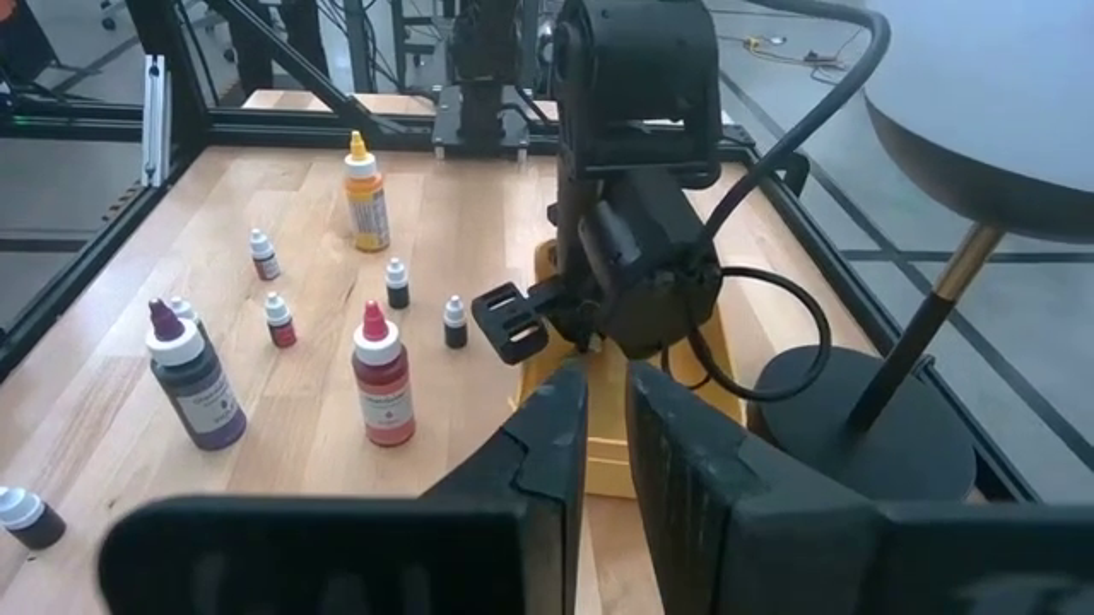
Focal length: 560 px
<question>Is it true that the bottle seen at (382, 366) is anywhere but the right half of the image?
[A] no [B] yes</question>
<answer>[B] yes</answer>
<question>Reading this photo right to left, which comes first, the white cap seen at (28, 513) or the bottle seen at (382, 366)?
[A] the bottle [B] the white cap</question>
<answer>[A] the bottle</answer>
